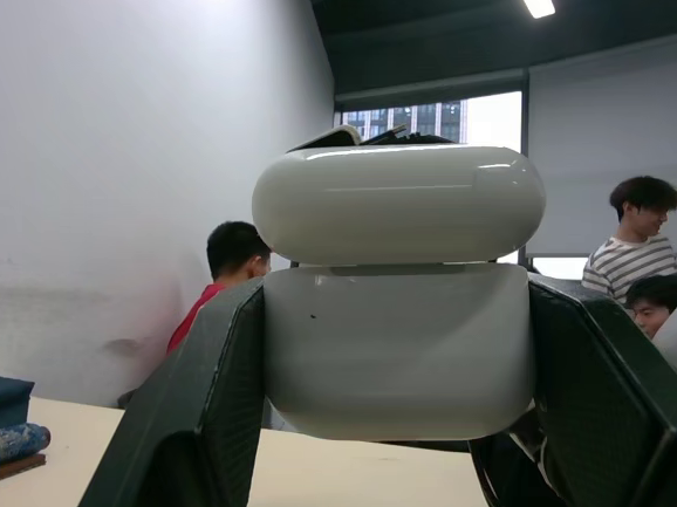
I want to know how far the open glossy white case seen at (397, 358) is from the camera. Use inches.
3.3 inches
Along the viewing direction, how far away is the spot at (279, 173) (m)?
0.085 meters
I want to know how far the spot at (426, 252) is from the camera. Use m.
0.084 meters
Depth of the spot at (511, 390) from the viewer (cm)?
8.0 centimeters
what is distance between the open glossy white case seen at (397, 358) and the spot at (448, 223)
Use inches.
1.0 inches
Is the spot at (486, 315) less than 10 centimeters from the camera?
Yes
